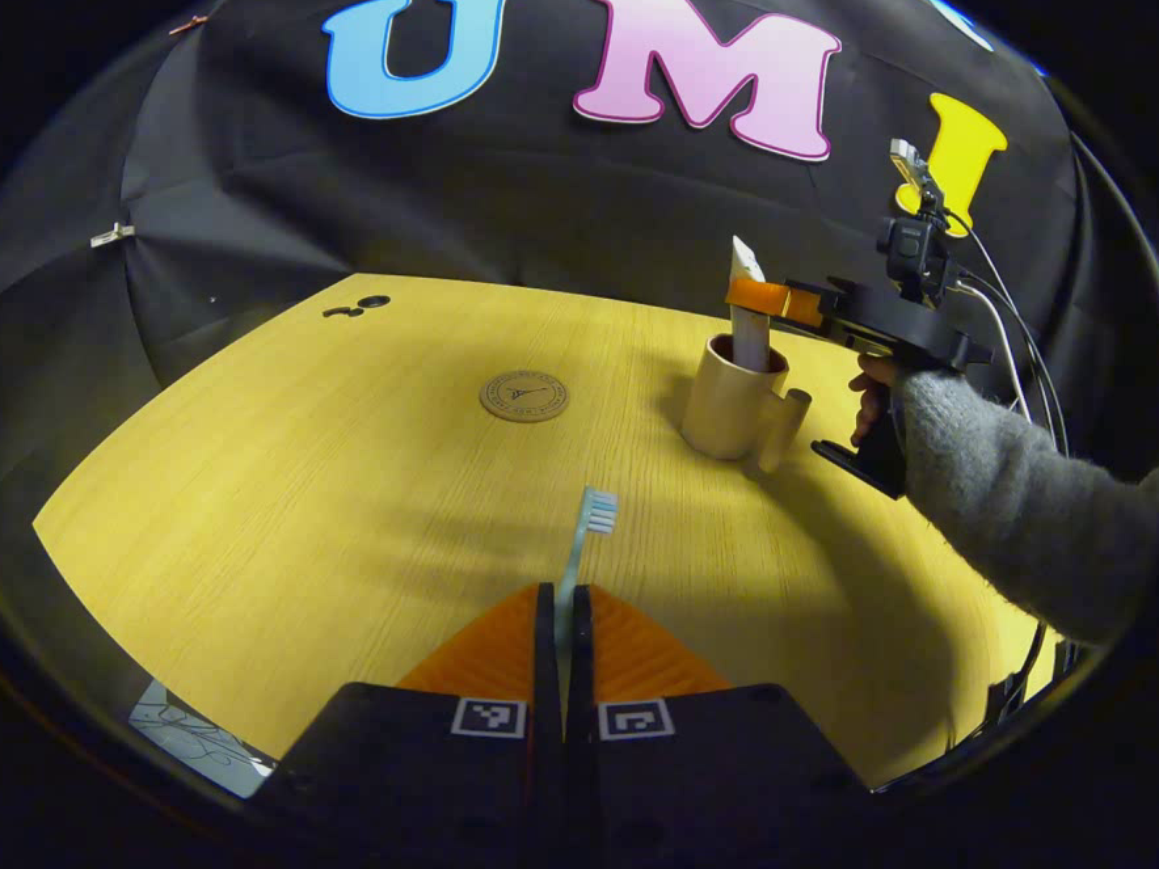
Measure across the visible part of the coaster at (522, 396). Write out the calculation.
Physical size: about 9.4 cm
Opposite edges: (479, 396), (568, 396)
Apparent size = 568 - 479 = 89 px
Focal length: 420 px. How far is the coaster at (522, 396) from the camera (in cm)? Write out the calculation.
Depth = focal length * physical size / apparent size = 420 * 9.4 / 89 = 44.4 cm
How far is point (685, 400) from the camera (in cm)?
46.5
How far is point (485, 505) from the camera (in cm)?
31.1
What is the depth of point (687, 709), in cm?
6.2
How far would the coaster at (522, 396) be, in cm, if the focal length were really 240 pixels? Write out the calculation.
Depth = focal length * physical size / apparent size = 240 * 9.4 / 89 = 25.3 cm
